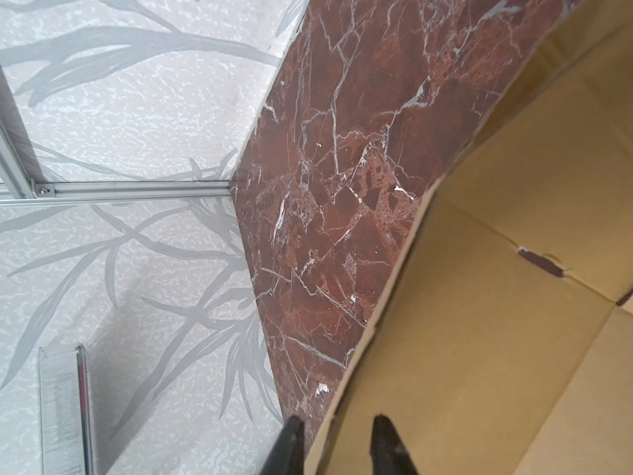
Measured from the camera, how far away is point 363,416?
0.09 meters

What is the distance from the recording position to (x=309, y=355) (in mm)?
530

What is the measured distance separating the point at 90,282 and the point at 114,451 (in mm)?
313

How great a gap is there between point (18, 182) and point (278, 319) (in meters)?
0.52

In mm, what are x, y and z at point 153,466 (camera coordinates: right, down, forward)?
(-317, 422, 619)

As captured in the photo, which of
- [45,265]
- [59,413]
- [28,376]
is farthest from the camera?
[45,265]

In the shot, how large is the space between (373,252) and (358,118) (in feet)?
0.48

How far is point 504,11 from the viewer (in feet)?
0.73

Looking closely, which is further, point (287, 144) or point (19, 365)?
point (19, 365)

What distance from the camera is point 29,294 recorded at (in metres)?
0.63

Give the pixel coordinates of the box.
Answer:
(526, 355)

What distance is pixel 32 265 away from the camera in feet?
2.11

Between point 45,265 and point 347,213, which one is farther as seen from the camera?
point 45,265

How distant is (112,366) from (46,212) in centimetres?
32.6

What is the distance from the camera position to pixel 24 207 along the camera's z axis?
66.9cm

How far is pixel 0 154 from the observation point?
534 mm

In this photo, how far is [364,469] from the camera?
3.76 inches

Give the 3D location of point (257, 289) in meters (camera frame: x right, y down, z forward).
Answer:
(-0.133, 0.113, 0.718)
